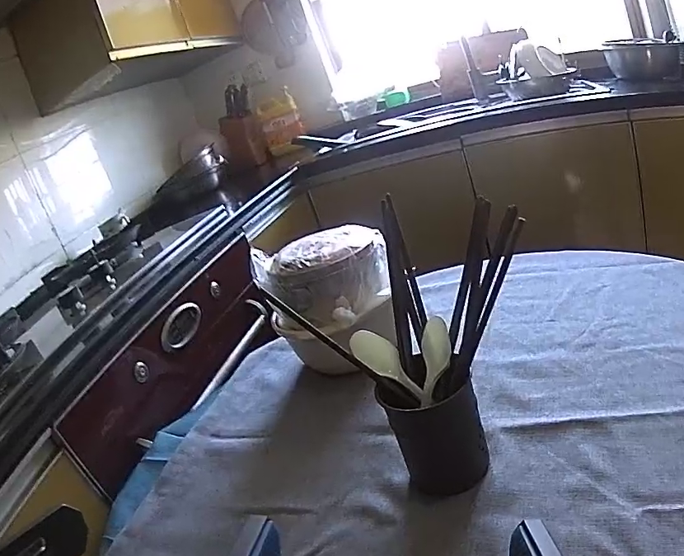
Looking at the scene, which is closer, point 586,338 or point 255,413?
point 586,338

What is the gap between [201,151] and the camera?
158.3 cm

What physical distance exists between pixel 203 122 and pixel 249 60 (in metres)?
0.303

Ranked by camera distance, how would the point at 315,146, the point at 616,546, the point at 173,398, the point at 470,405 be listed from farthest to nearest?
the point at 315,146
the point at 173,398
the point at 470,405
the point at 616,546

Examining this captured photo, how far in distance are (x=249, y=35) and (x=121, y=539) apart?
1733 millimetres

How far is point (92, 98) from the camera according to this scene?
54.87 inches

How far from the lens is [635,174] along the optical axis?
109.5 cm

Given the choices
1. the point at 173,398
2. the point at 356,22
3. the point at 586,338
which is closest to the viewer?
the point at 586,338

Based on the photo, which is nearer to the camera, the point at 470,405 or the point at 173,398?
the point at 470,405

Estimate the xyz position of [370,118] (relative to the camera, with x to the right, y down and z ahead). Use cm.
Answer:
(9.2, -58.3, 177.5)

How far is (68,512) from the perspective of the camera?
0.462 ft

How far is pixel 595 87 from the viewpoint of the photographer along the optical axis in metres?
1.212

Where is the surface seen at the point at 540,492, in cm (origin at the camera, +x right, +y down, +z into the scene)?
(16.3, 17.2, 36.6)

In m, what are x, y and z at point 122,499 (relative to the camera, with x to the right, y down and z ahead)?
(-0.285, 0.262, 0.552)

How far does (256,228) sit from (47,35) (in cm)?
86.3

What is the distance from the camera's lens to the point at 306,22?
1.688 metres

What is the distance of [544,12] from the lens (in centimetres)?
153.8

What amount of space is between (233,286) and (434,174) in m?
0.594

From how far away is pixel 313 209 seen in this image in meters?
1.382

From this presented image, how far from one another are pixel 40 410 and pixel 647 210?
1.325 metres

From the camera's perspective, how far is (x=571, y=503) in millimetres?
343

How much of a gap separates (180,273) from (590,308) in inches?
24.95

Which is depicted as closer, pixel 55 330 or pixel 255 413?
pixel 255 413
